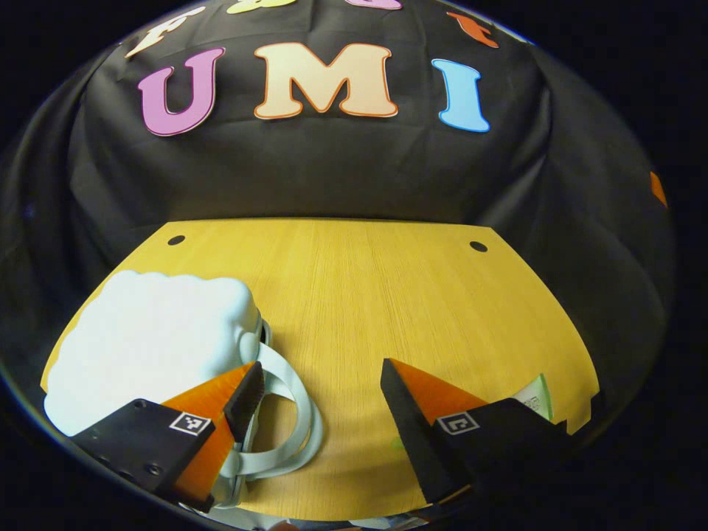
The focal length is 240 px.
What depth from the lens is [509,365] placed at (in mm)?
272

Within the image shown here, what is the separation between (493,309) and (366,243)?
1.034ft

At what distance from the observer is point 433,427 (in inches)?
2.79

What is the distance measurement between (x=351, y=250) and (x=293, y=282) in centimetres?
15.6

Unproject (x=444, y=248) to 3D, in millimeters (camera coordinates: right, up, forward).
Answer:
(217, 47, 535)

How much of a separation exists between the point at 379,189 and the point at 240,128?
1.318ft

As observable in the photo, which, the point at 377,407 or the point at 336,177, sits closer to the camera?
the point at 377,407

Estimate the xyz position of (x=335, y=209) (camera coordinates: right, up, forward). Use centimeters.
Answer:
(-4.6, 17.3, 61.9)

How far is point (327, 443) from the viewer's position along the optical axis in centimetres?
18.4

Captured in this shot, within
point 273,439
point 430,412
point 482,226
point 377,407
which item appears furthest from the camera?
point 482,226

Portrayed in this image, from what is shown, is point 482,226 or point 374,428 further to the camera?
point 482,226

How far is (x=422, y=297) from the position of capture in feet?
1.289

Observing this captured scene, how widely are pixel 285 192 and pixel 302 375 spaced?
50.3 cm

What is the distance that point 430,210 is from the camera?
638 millimetres

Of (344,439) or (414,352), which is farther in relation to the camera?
(414,352)

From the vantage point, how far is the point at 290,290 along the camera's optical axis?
15.33 inches

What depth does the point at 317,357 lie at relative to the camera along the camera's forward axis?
0.933 ft

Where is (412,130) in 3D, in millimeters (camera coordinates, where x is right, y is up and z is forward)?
(159, 379, 490)

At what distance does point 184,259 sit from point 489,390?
25.30 inches

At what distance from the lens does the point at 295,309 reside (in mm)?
353

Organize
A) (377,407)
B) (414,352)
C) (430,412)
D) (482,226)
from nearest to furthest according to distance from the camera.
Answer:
(430,412)
(377,407)
(414,352)
(482,226)

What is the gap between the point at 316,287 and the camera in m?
0.400

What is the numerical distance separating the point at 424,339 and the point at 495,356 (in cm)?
12.4
